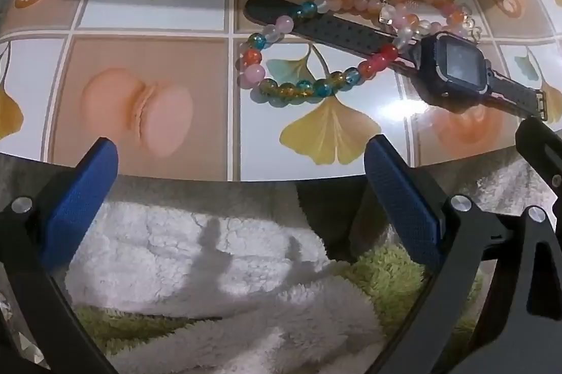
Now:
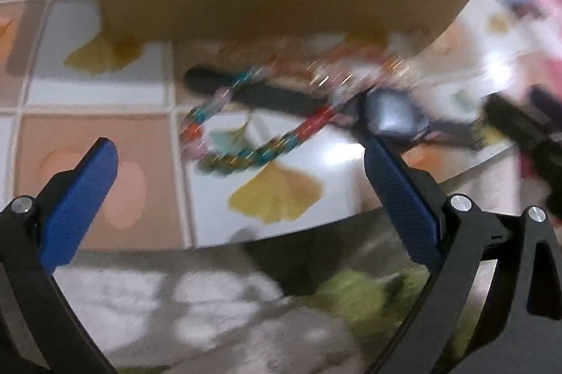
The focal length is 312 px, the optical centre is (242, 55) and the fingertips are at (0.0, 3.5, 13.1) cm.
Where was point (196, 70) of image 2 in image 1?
out of view
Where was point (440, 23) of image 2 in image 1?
out of view
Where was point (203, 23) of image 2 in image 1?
out of view
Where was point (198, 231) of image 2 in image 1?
[243, 163]
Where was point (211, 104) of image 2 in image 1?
[272, 32]
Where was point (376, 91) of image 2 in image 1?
[443, 39]
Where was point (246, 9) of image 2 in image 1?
out of view
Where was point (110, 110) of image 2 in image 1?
[166, 33]
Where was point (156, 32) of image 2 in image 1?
out of view
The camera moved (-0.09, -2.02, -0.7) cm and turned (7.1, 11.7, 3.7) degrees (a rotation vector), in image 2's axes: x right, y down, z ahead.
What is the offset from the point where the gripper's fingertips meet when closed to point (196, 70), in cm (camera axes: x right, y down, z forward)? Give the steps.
Match in image 1: out of view, so can't triangulate
Depth ≈ 19.9 cm
Right of the camera = (x - centre x) · depth / focal length = (196 - 242) · 19.9 / 312 = -2.9 cm
Down from the camera = (y - centre y) · depth / focal length = (70 - 55) · 19.9 / 312 = 1.0 cm
Offset = (right, down, depth) - fingertips = (-2.9, 1.0, 19.9) - (0.0, 3.5, 13.1) = (-2.9, -2.5, 6.8) cm
Would closing now pinch that exact spot? no
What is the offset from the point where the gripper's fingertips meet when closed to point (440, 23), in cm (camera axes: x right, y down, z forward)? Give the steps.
Match in image 1: out of view, so can't triangulate
Depth ≈ 24.9 cm
Right of the camera ≈ 18.6 cm
Down from the camera ≈ -3.0 cm
Offset = (right, down, depth) - fingertips = (18.6, -3.0, 24.9) - (0.0, 3.5, 13.1) = (18.6, -6.5, 11.8) cm
Would closing now pinch that exact spot? no
